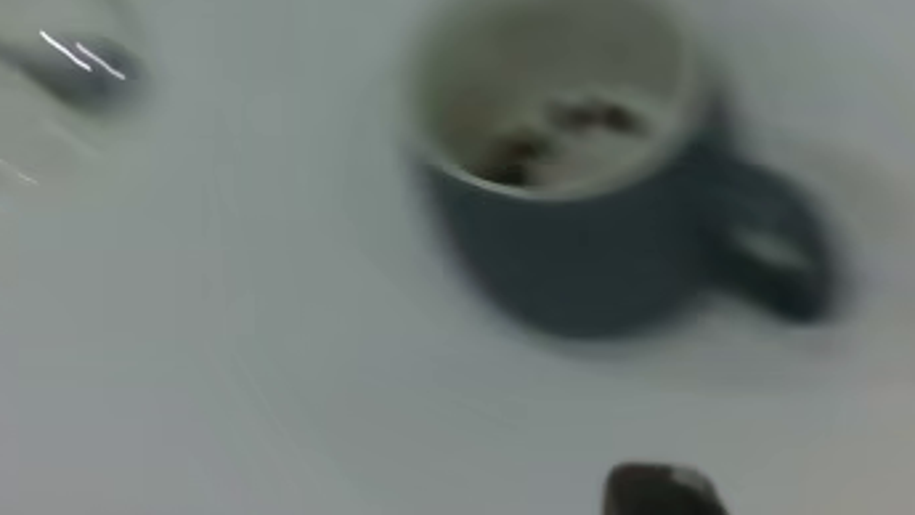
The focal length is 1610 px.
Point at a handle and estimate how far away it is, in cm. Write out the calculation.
Location: (773, 242)
Edges: (717, 249), (830, 231)
Size in pixels = √((830 − 717)² + (249 − 231)²) = 114 px
Actual size ≈ 2.7 cm
Depth = focal length × actual size / size in pixels = 1610 × 2.7 / 114 = 38.1 cm
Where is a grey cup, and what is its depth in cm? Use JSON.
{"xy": [608, 253], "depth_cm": 39.1}
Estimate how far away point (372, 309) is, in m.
0.453
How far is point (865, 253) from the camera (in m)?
0.423
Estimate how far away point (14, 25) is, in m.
0.529
